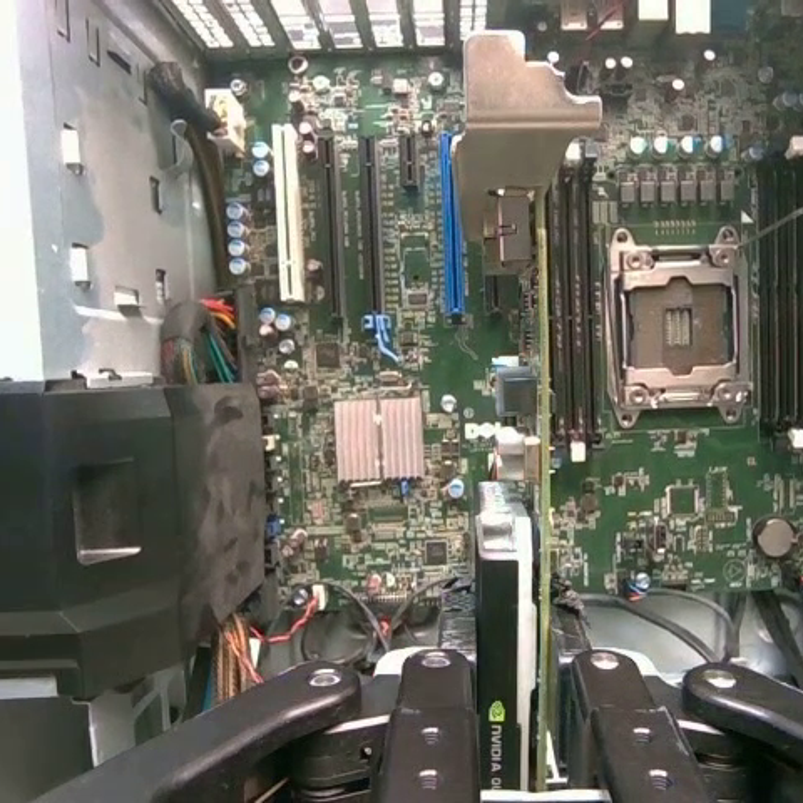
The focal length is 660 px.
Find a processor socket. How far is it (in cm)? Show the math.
Pixel: (676, 313)
Endpoints: (675, 247), (678, 407)
Apparent size = √((678 − 675)² + (407 − 247)²) = 160 px
Actual size ≈ 8.3 cm
Depth = focal length × actual size / apparent size = 660 × 8.3 / 160 = 34.2 cm
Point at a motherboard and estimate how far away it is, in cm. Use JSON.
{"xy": [691, 233], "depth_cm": 34.2}
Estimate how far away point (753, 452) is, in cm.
35.1
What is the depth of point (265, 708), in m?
0.092
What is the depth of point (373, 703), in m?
0.102
